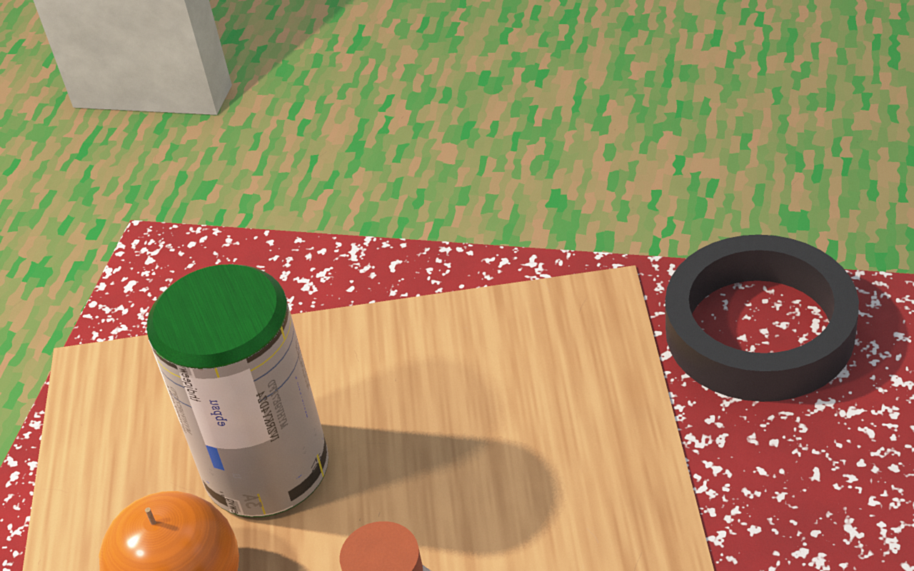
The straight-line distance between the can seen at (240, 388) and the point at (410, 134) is 1.76 meters.
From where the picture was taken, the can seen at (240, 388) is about 0.67 meters away.
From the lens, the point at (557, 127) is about 2.38 meters away.
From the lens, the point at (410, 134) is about 2.41 meters away.
